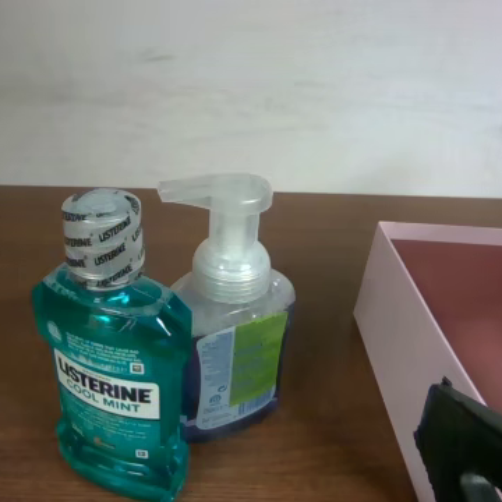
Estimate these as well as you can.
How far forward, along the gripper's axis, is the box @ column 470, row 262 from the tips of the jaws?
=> 24.8 centimetres
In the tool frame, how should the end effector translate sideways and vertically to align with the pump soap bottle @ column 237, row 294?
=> 1.7 centimetres to the right, 4.9 centimetres down
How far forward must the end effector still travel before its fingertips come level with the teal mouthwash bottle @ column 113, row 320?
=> 8.4 centimetres
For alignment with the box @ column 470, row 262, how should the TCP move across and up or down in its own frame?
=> 21.1 centimetres to the right, 9.3 centimetres down
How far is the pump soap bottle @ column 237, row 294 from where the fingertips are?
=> 13.7 centimetres
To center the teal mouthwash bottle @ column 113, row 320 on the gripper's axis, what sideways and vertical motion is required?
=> 3.7 centimetres to the left, 3.5 centimetres down
